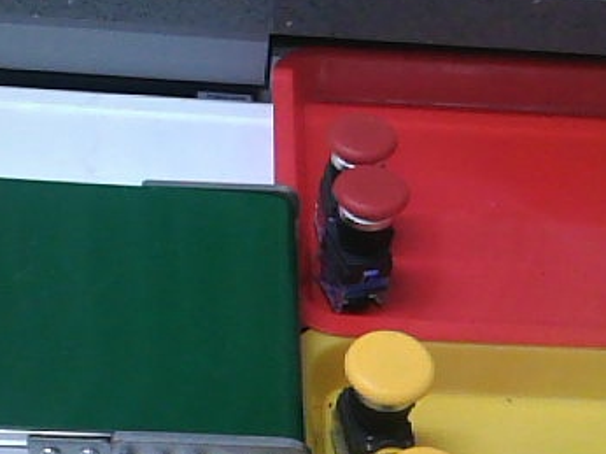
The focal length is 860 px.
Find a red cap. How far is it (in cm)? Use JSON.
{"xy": [363, 139], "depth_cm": 44.8}
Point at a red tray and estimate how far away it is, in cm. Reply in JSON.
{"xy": [599, 205], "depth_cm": 53.7}
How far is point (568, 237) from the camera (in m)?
0.517
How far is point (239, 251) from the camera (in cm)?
40.7
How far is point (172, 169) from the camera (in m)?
0.549
